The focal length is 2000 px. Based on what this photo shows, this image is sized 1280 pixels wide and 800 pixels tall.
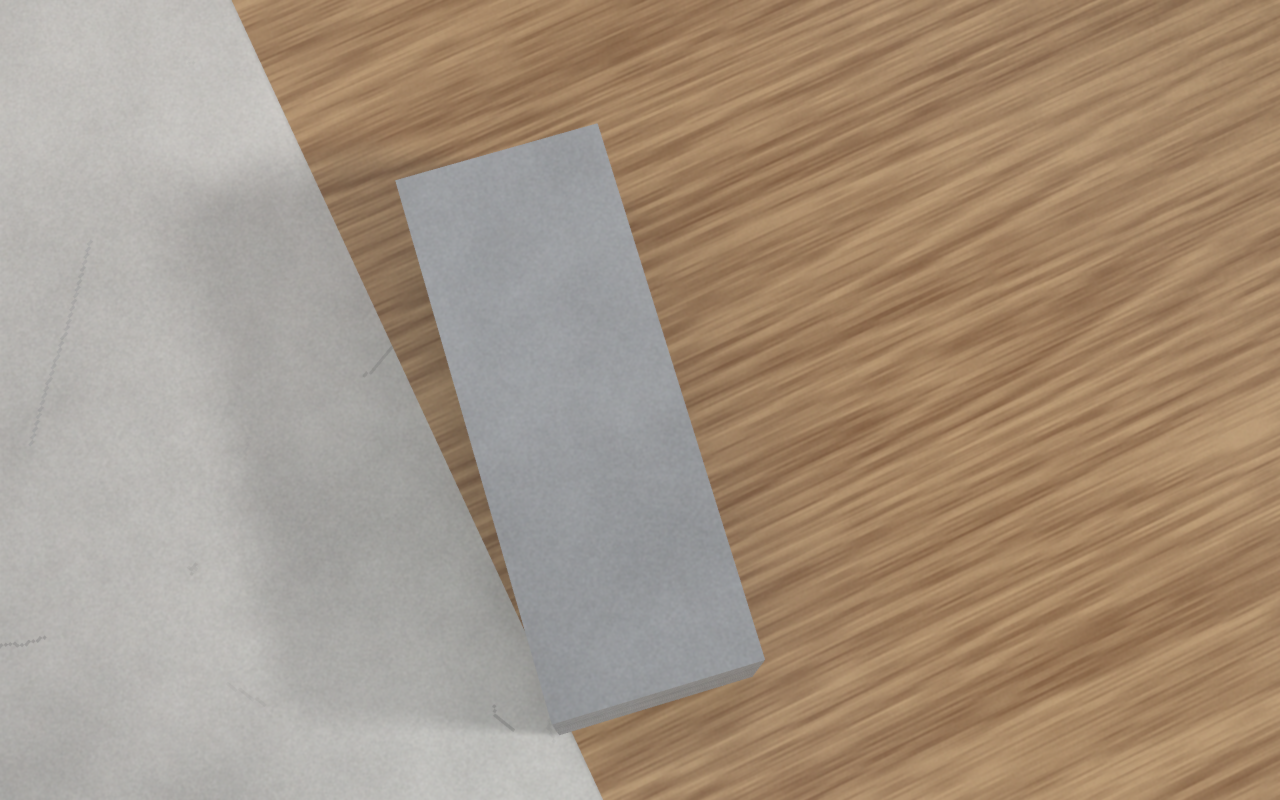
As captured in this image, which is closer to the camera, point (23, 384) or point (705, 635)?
point (705, 635)

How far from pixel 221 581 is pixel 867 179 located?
15.1 cm

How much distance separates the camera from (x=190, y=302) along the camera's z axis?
398 mm

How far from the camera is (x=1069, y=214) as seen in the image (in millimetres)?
403

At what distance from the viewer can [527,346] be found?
0.358m

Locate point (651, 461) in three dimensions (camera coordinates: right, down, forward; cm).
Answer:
(0.2, 1.1, 35.4)

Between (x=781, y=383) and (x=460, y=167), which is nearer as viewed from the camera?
(x=460, y=167)

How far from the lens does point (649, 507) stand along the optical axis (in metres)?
0.352

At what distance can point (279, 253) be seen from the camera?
0.401 metres

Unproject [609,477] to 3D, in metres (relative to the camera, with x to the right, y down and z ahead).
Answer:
(-0.005, 0.014, 0.353)

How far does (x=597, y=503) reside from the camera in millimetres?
352

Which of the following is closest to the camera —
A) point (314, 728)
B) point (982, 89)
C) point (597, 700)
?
point (597, 700)

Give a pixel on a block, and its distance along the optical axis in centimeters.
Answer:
[579,430], 35.5 centimeters

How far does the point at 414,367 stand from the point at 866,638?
103 mm

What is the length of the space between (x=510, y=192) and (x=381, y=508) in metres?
0.069

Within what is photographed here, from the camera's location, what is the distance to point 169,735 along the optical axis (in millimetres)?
380

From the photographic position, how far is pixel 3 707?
0.381 meters

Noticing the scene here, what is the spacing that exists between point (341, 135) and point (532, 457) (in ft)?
0.302
